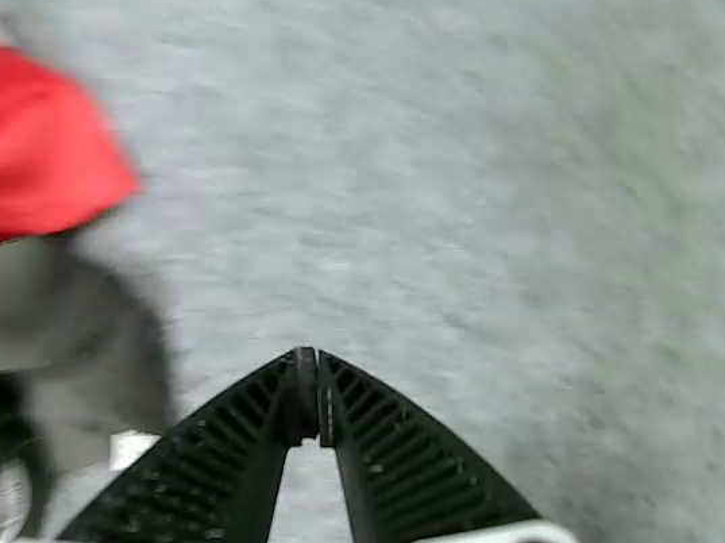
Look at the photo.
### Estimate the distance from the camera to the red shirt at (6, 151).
0.260m.

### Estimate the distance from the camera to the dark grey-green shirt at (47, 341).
0.263m.

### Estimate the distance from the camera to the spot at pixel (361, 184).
0.259m.

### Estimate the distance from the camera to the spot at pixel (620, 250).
0.259m.

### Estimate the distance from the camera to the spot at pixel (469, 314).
0.261m.

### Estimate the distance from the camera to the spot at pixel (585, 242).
0.259m.

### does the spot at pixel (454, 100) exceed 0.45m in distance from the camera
No.

